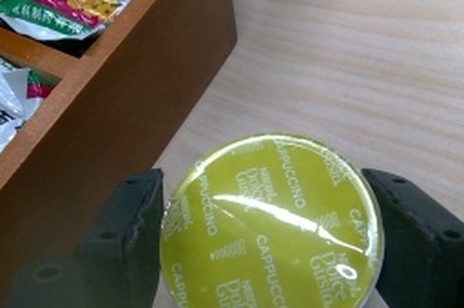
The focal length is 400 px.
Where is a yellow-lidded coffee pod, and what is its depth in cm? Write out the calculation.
Location: (272, 241)
Endpoints: (162, 243), (381, 243)
Apparent size = 381 - 162 = 219 px
True size ≈ 4.6 cm
Depth = focal length · true size / apparent size = 400 · 4.6 / 219 = 8.4 cm
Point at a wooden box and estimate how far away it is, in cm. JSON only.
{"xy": [95, 136], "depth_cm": 11.2}
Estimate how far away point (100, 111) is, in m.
0.109
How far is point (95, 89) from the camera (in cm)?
10.4
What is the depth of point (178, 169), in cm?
14.5
